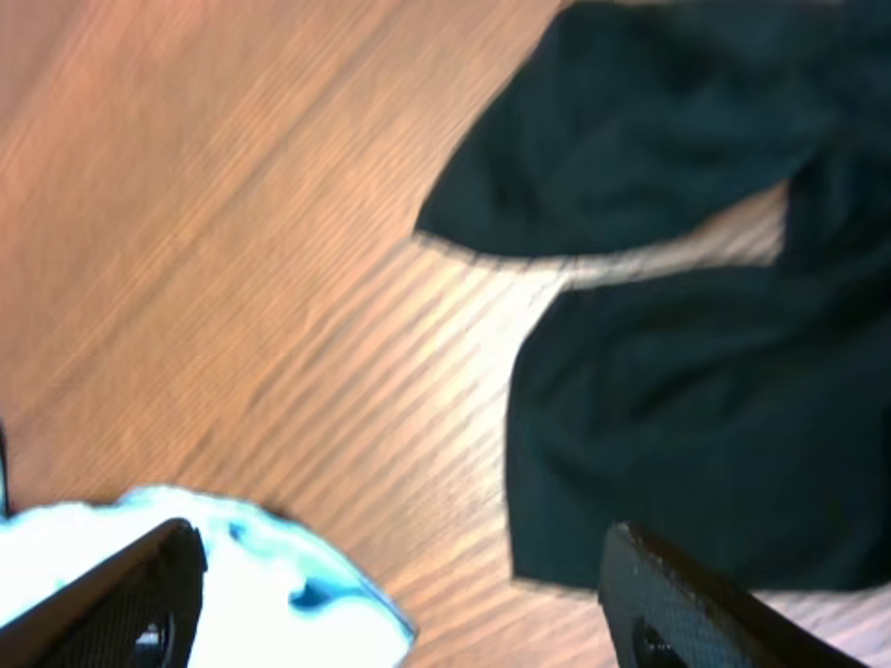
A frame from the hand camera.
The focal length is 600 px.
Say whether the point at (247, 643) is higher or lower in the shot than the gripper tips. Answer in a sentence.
The point at (247, 643) is lower in the shot.
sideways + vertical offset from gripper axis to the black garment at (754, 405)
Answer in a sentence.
Go 0.115 m to the right and 0.032 m down.
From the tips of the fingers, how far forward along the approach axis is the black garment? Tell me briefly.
Something like 0.097 m.
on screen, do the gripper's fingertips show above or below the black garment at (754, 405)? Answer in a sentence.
In the 2D image, the gripper's fingertips are below the black garment at (754, 405).
